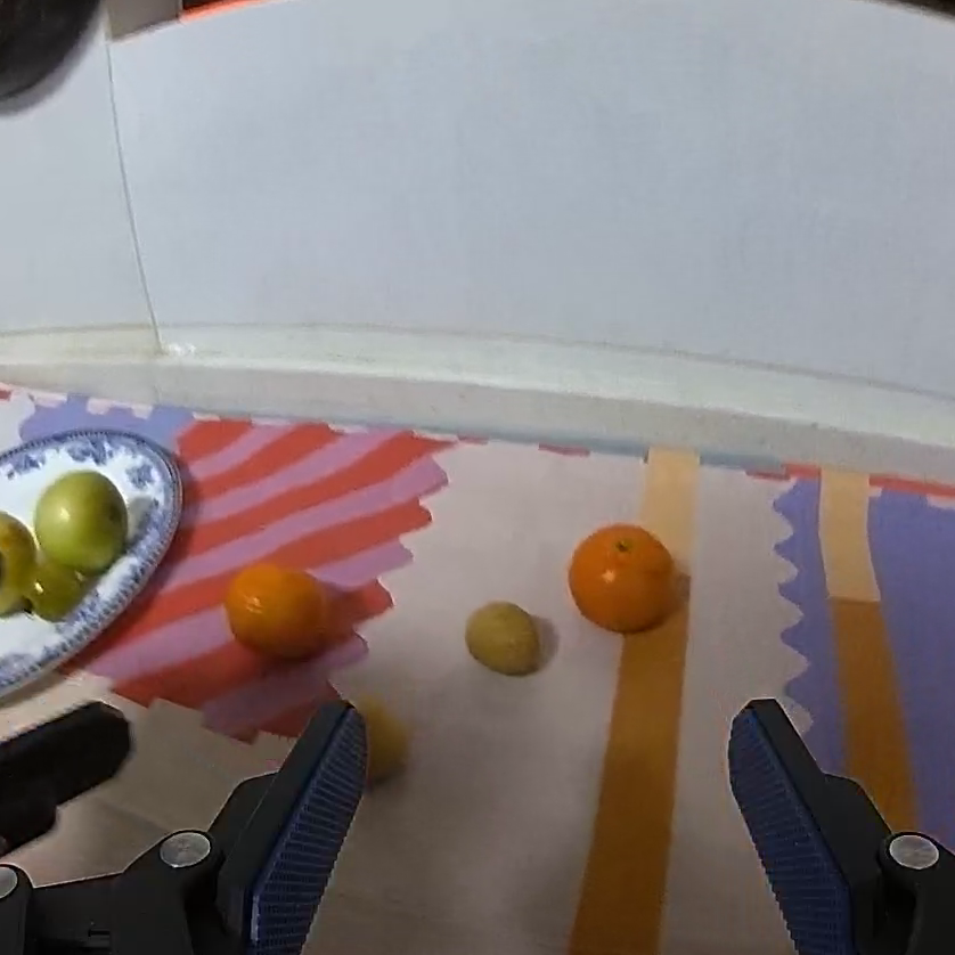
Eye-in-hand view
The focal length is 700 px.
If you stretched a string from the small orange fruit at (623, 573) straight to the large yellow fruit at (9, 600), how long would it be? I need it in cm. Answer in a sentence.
Measured point to point, the small orange fruit at (623, 573) and the large yellow fruit at (9, 600) are 28 cm apart.

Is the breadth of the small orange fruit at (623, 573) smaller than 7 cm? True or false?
True

